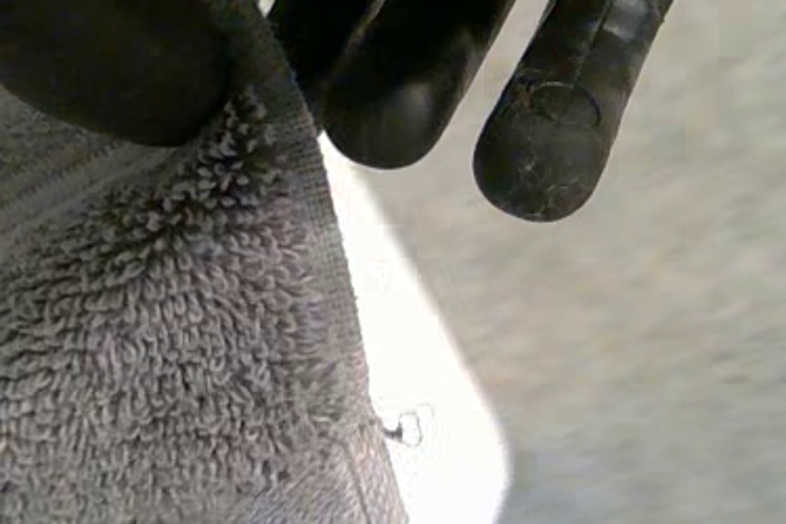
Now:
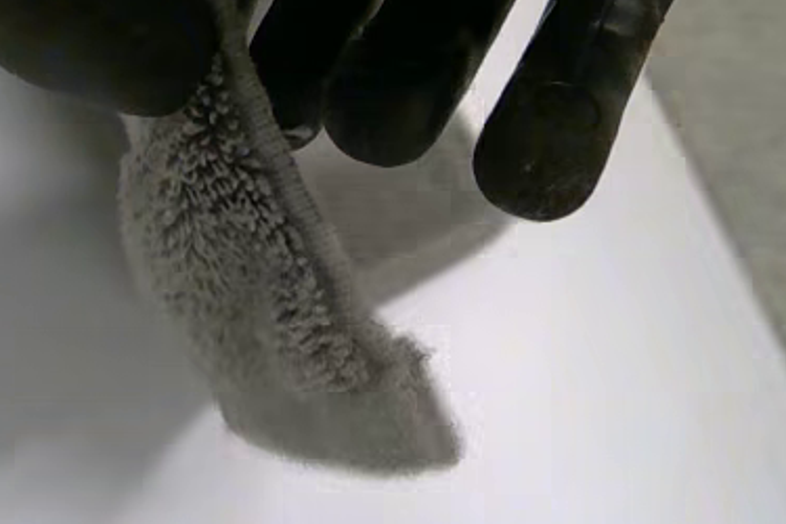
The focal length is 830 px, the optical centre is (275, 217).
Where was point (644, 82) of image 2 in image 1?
hidden
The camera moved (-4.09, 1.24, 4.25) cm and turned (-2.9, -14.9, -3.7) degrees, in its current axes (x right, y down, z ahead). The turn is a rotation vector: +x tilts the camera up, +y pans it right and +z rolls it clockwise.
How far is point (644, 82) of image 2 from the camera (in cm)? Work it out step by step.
Match in image 1: hidden, so can't triangulate
Depth: about 68.3 cm
